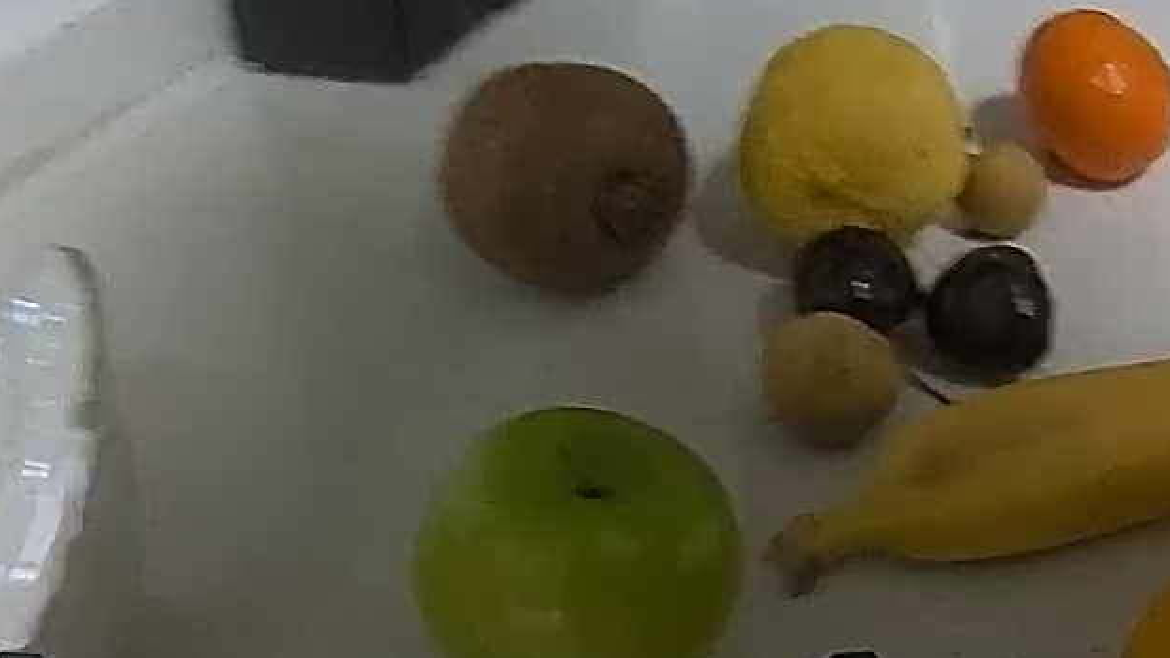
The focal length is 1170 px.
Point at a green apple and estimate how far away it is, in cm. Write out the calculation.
Position in the image: (581, 550)
Opposite edges: (434, 497), (715, 638)
Apparent size = √((715 - 434)² + (638 - 497)²) = 314 px
True size ≈ 4.8 cm
Distance from the camera = focal length × true size / apparent size = 1170 × 4.8 / 314 = 17.9 cm
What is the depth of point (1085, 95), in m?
0.255
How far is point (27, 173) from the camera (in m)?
0.402
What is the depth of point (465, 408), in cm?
25.6
